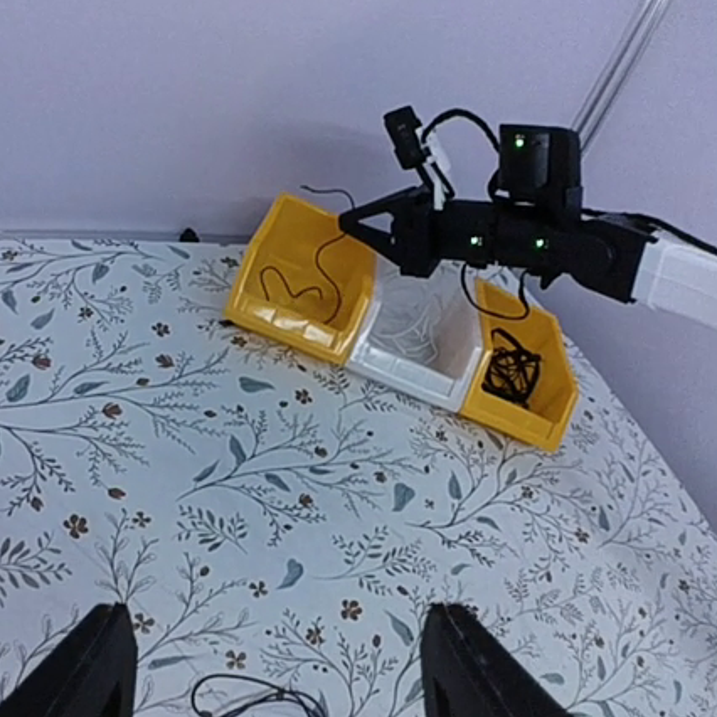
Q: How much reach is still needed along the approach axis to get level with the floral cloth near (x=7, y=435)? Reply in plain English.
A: 25 cm.
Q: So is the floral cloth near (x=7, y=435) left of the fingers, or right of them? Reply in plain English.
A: Looks like left.
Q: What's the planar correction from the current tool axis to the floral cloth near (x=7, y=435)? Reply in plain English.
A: You'd move 20 cm to the left and 14 cm down.
